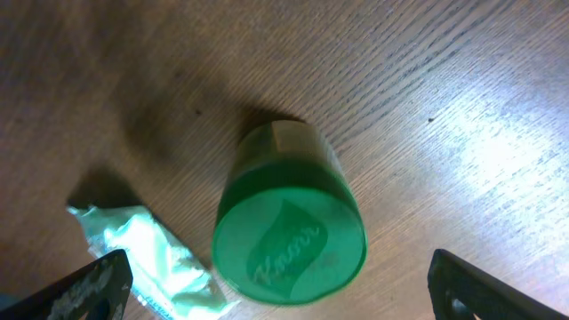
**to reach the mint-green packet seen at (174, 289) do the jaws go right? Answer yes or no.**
no

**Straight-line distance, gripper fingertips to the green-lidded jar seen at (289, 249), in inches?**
roughly 1.1 inches

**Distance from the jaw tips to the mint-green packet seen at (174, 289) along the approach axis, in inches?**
Roughly 2.7 inches ahead of the tips.

